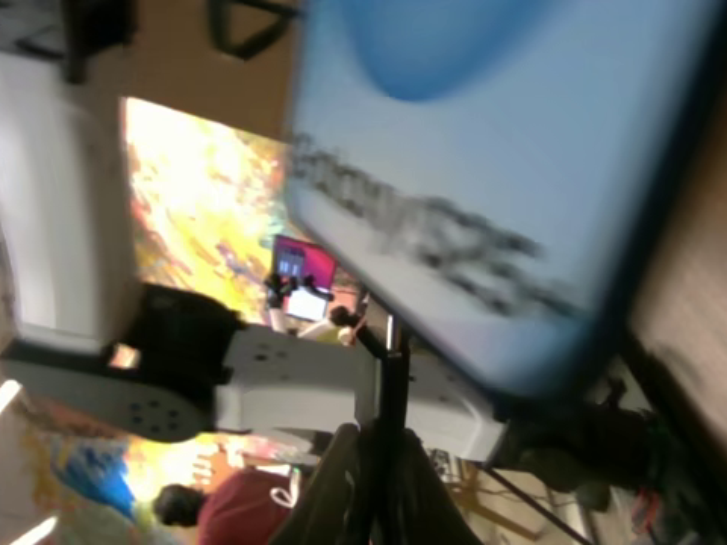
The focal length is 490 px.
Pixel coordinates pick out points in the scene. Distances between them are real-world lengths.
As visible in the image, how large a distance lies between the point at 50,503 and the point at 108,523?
439 millimetres

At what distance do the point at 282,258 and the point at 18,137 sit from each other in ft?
7.672

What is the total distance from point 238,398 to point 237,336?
45mm

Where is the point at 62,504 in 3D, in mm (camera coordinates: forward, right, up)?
(3734, -2234, -1732)

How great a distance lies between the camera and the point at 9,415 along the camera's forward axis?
3.400 m

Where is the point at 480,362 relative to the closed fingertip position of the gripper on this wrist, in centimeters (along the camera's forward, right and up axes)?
(-4.2, 0.9, 2.5)

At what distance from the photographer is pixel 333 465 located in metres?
0.075

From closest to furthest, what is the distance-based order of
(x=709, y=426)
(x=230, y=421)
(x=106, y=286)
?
(x=106, y=286)
(x=230, y=421)
(x=709, y=426)

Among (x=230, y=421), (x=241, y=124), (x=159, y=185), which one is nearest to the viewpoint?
(x=230, y=421)

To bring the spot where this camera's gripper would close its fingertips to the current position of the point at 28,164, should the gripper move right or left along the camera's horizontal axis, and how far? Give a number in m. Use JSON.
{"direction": "left", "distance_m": 0.160}

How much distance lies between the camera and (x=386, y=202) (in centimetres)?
6.8

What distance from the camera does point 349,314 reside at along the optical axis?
2.280 m

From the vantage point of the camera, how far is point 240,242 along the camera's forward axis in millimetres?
2714

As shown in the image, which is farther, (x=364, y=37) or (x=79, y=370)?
(x=79, y=370)

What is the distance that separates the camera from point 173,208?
2666mm

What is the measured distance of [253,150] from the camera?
2460mm

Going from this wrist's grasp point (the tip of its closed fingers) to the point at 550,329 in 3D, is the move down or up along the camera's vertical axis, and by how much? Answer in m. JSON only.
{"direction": "up", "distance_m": 0.029}

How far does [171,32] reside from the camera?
2.390 ft

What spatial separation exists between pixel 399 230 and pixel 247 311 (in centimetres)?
294.8

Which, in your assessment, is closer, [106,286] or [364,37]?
[364,37]

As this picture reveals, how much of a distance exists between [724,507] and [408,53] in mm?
400

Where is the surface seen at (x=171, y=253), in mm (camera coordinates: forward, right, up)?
(2806, -1072, 106)

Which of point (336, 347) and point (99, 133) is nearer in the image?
point (99, 133)

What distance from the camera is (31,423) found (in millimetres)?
3592

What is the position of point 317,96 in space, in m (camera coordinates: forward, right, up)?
(0.086, -0.008, 0.031)

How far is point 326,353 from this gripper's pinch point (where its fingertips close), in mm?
254

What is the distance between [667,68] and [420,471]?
0.060 m
